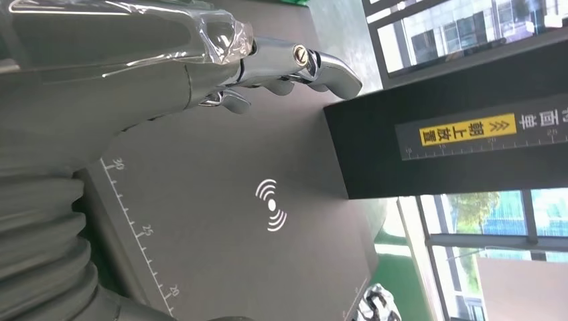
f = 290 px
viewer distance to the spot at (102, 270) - 6.7 in.
